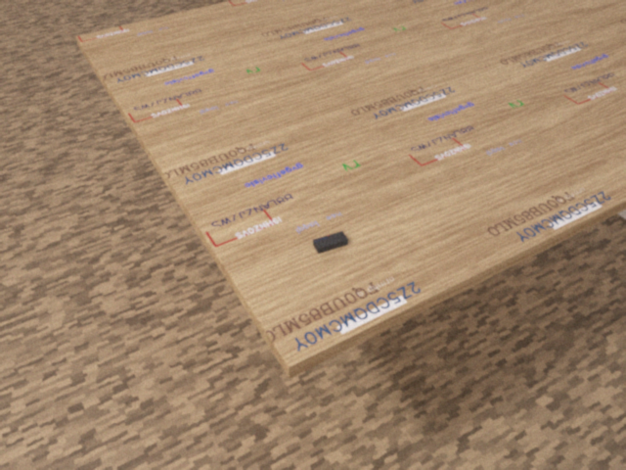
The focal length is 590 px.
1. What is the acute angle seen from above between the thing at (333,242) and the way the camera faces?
68°
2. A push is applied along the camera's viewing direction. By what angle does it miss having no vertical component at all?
44°
